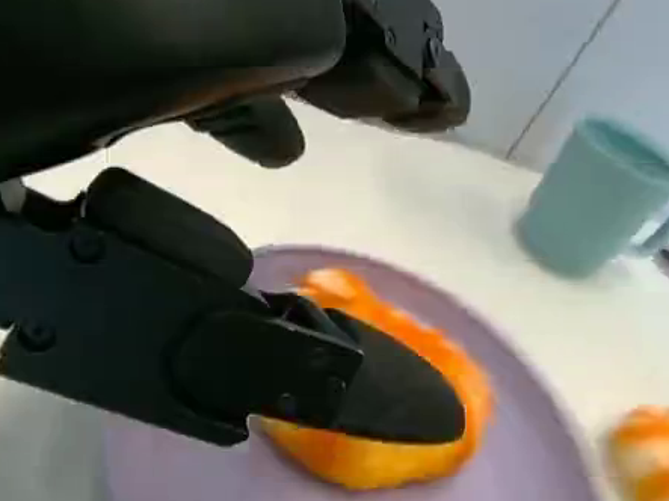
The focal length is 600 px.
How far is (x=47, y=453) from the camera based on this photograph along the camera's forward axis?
0.21 metres

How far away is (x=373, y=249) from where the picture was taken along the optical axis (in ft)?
1.22

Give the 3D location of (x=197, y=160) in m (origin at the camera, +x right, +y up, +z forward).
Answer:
(-0.087, 0.057, 0.378)

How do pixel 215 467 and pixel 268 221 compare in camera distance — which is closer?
pixel 215 467

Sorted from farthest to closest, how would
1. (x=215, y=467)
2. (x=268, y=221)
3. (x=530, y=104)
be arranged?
(x=530, y=104)
(x=268, y=221)
(x=215, y=467)

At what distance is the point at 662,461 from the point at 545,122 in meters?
0.35

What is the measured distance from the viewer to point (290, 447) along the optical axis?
23.4 centimetres

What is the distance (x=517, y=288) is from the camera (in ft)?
1.29

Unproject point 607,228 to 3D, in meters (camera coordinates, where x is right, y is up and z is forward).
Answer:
(0.187, 0.015, 0.400)

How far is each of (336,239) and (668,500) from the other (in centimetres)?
21.4

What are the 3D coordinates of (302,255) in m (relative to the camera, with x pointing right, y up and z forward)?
(-0.015, -0.002, 0.290)

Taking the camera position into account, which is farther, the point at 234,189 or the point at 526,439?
the point at 234,189

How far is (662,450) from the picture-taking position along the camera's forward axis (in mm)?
269

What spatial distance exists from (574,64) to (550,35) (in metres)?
0.04

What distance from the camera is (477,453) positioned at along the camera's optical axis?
10.66 inches

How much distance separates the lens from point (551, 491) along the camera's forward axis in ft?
0.86

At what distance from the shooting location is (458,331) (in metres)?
0.30

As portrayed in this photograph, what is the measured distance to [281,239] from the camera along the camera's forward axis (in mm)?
348

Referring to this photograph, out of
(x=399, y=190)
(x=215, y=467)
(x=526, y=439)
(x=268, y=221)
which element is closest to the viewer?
(x=215, y=467)

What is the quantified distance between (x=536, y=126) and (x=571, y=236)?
16.5 centimetres

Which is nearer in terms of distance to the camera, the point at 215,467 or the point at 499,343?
the point at 215,467

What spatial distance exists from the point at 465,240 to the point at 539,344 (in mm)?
94
